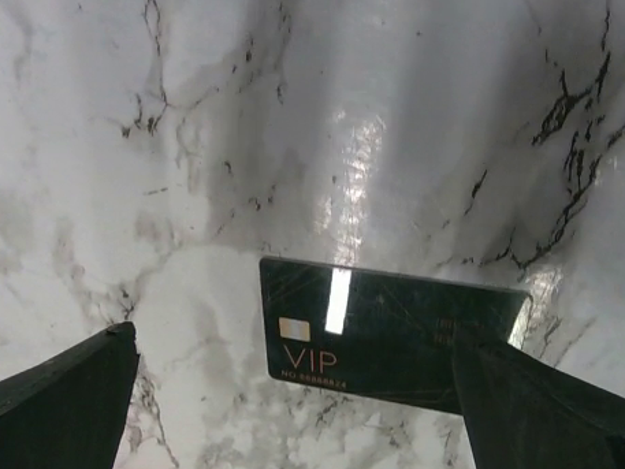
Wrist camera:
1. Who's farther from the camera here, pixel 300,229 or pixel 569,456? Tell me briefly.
Pixel 300,229 sits farther back.
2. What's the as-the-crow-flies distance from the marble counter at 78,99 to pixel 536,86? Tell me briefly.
It's about 5.2 inches.
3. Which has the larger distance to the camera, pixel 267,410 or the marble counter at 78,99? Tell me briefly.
Pixel 267,410.
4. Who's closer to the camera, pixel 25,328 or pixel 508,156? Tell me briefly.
The nearer one is pixel 508,156.
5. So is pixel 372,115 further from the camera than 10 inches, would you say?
No
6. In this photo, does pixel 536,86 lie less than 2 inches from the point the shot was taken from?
No
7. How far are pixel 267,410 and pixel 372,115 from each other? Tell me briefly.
I get 5.0 inches.
